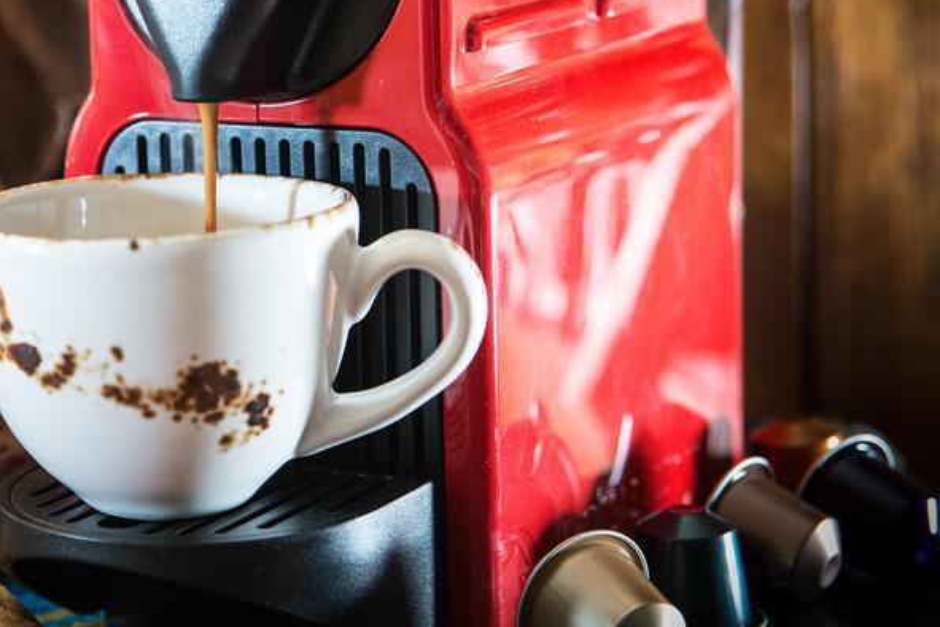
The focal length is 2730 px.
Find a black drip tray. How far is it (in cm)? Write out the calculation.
Position in the image: (244, 560)
Endpoints: (2, 543), (433, 570)
Span in the image = √((433 − 2)² + (570 − 543)²) = 432 px
Real span ≈ 9.3 cm
Distance = focal length × real span ÷ span in the image = 2730 × 9.3 ÷ 432 = 58.8 cm
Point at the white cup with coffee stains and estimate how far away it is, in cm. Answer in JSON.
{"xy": [191, 331], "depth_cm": 56.6}
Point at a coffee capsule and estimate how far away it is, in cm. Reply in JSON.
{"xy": [600, 615], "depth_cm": 58.2}
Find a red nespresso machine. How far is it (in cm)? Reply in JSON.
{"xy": [449, 104], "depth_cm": 59.3}
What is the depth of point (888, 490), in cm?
65.1
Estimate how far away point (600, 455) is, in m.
0.64
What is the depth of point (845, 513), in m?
0.66
